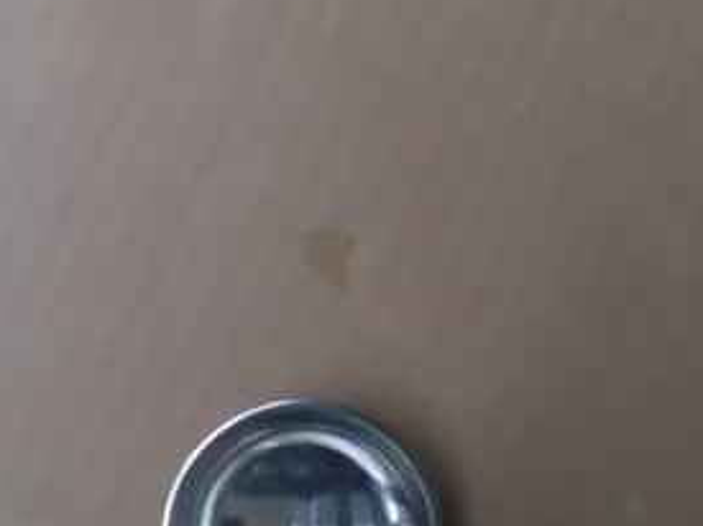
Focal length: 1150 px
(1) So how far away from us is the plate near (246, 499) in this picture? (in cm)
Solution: 25.4 centimetres
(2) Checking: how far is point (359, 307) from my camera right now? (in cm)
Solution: 26.4 centimetres
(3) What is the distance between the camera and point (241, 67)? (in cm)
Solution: 26.3 centimetres
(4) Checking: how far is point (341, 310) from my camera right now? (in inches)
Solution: 10.4 inches
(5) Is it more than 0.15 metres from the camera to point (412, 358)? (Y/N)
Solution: Y
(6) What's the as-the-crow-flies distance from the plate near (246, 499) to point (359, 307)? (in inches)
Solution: 1.9 inches
